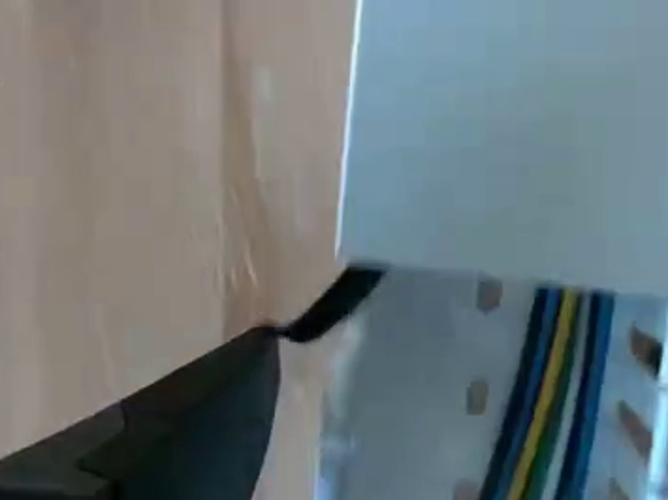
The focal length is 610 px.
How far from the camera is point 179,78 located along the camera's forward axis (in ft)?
0.448

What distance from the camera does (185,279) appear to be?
5.51 inches

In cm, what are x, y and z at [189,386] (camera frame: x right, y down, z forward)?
(-1.9, 1.8, 8.3)

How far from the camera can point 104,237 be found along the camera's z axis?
14.3cm

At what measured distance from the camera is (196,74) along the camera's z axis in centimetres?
13.6

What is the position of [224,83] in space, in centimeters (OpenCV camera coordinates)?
(-2.3, -3.6, 13.5)

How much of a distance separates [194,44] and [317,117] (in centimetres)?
3.1

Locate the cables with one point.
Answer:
[546, 414]

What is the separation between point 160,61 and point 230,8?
19 millimetres

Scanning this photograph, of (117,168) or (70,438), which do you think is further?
(117,168)

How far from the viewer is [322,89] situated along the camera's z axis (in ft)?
0.429

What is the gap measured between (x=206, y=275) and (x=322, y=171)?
35 mm

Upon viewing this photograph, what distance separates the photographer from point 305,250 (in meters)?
0.134

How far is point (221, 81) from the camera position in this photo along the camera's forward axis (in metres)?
0.135

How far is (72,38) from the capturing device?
0.140 meters

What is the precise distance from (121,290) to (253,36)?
6.4 centimetres

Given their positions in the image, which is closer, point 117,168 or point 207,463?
point 207,463
